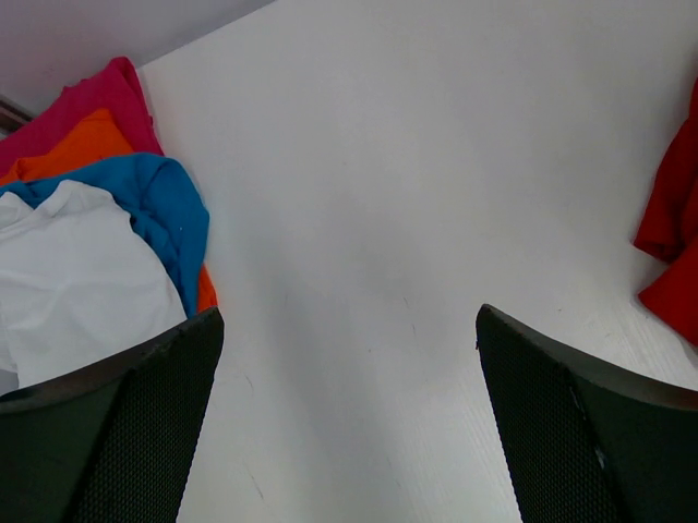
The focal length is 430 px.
Operator: To get the cloth at pixel x=88, y=293 to the orange t-shirt at pixel x=95, y=141, which way does it have to go in the frame: down or up?
Robot: up
Operator: After a forward step of 100 mm, would the gripper's fingertips sit beyond the orange t-shirt at pixel x=95, y=141?
Robot: no
Operator: Should the cloth at pixel x=88, y=293 go left or right, in this view, to end up in line with the gripper?
Robot: right
Operator: Left or right: which lateral move takes the gripper away from the orange t-shirt at pixel x=95, y=141?
Robot: right
Operator: Measured from the camera's view, what's the offset of the cloth at pixel x=88, y=293 from the blue t-shirt at pixel x=151, y=185 in left/right, up/down and forward/back?
Robot: 36 mm left, then 105 mm down, then 42 mm back
